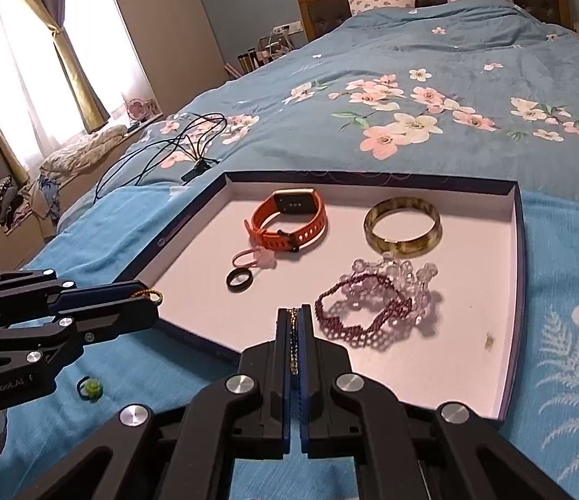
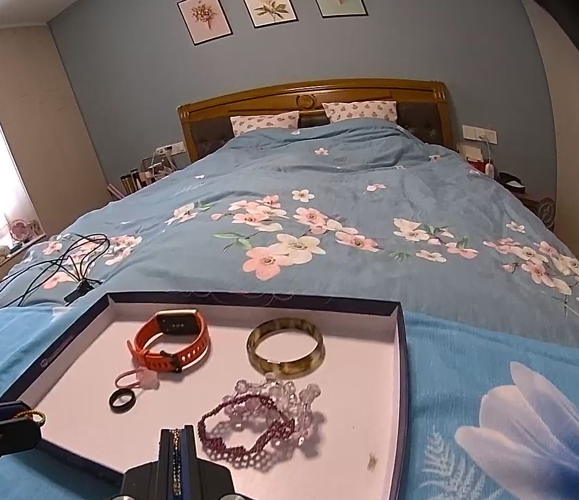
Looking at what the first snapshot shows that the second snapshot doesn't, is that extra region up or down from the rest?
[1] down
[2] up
1
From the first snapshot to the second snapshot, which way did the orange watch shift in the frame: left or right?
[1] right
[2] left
2
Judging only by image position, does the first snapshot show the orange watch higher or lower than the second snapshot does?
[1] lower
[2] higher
2
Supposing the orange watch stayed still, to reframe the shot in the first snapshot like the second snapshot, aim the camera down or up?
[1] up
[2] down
1
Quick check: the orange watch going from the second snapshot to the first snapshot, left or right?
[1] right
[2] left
1
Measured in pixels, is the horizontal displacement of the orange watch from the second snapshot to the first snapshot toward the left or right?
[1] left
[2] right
2
